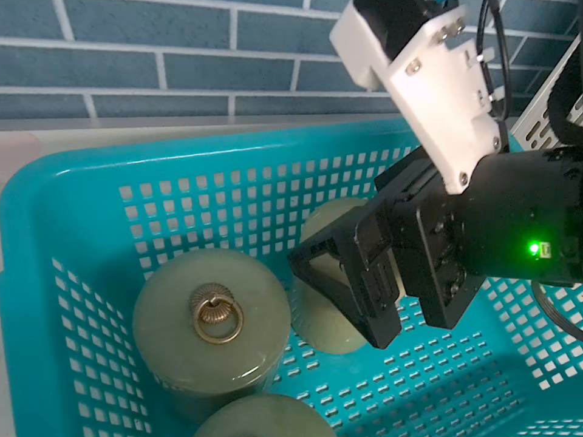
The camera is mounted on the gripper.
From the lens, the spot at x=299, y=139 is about 290 mm away.
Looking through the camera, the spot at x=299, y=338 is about 322 mm away.
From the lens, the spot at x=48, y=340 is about 199 mm away.
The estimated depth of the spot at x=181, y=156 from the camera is 269 mm.
